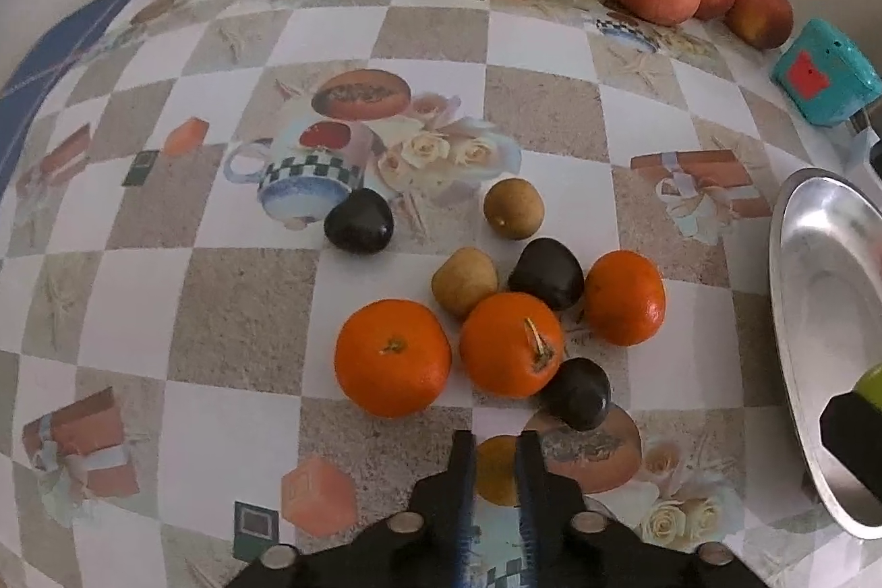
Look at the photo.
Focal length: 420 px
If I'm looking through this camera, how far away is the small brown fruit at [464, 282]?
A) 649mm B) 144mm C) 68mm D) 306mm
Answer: B)
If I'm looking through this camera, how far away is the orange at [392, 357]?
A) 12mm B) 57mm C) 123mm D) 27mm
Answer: C)
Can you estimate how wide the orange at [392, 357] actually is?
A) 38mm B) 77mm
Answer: A)
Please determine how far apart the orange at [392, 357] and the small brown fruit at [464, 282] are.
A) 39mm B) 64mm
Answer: A)
